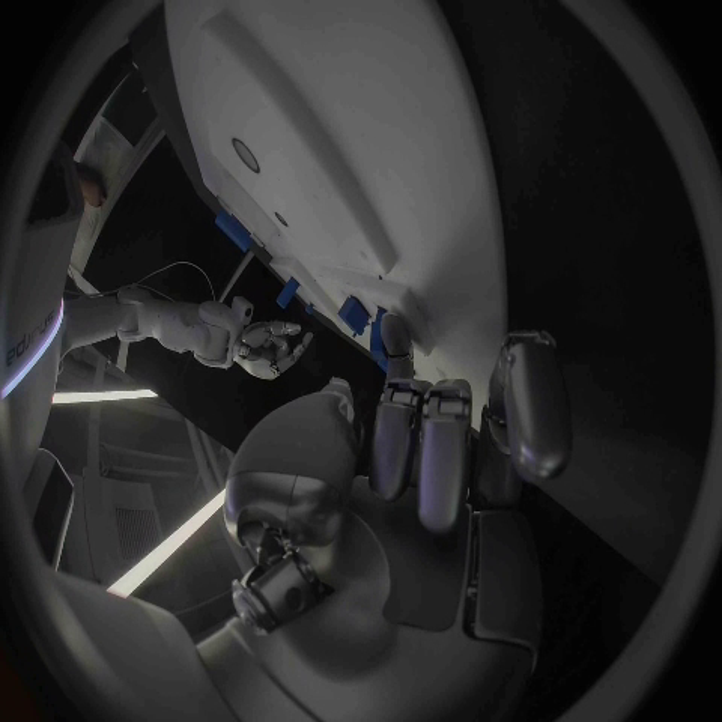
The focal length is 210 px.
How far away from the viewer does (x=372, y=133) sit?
4.6 centimetres

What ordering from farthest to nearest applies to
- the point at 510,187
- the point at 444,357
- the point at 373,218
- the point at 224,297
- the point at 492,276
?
the point at 224,297, the point at 444,357, the point at 373,218, the point at 492,276, the point at 510,187

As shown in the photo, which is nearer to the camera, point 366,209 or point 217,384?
point 366,209

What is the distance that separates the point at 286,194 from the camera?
93 mm

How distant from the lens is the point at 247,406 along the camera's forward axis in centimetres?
133.6

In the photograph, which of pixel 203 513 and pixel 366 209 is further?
pixel 203 513

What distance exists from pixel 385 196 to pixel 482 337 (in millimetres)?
68

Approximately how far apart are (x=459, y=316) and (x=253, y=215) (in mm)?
200

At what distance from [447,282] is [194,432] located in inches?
133.56

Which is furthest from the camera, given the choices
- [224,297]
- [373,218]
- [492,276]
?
[224,297]

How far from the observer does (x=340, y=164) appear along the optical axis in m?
0.063

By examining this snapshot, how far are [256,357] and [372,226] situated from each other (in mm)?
395

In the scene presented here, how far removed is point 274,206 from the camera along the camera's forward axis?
11.9 cm

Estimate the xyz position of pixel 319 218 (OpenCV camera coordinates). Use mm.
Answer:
(-22, -58, 92)

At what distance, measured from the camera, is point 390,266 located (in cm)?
9.2

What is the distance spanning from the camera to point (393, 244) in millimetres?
87

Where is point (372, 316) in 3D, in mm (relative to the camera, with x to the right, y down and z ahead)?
(7, -30, 167)

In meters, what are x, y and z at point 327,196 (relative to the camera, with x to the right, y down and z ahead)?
(-0.015, -0.054, 0.072)

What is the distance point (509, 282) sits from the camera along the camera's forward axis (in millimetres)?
63

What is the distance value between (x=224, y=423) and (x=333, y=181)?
1676 millimetres

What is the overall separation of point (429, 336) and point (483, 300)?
0.200 ft

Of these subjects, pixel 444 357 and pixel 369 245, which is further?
pixel 444 357

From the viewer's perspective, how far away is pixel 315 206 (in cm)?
8.5
